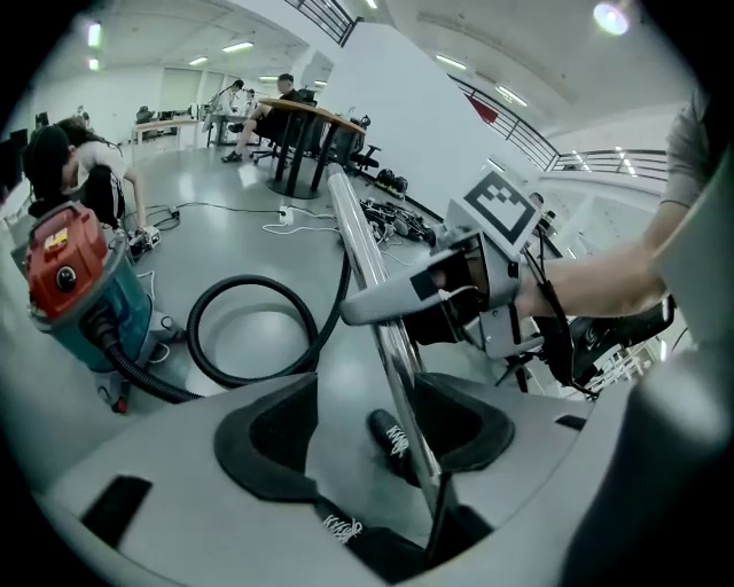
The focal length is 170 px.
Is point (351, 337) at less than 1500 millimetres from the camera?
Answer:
Yep
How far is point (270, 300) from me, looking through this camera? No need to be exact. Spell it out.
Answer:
Six hundred sixty-nine millimetres
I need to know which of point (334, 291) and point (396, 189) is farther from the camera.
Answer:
Point (396, 189)
